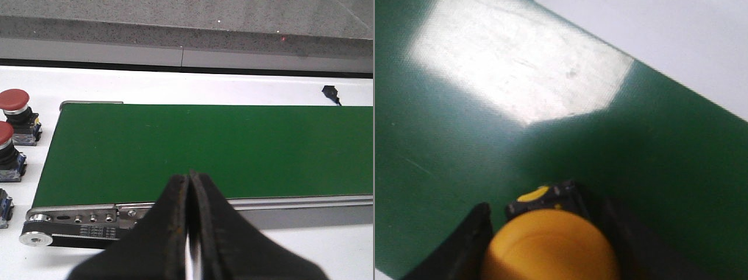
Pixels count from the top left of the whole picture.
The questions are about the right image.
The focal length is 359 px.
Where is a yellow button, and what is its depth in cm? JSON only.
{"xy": [550, 264], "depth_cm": 9.1}
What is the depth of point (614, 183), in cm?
16.3
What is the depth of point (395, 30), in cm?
17.3
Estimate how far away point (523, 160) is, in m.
0.17
